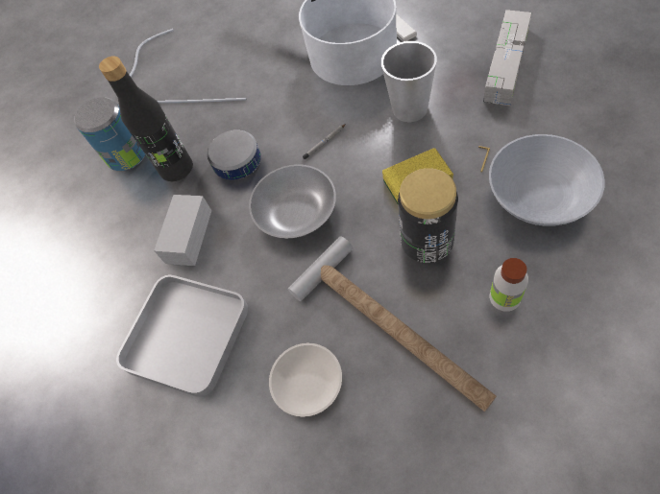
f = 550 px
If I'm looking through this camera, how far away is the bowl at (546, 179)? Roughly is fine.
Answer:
0.83 m
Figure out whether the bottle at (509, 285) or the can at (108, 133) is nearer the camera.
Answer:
the bottle
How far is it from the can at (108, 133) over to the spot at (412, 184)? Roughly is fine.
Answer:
0.51 m
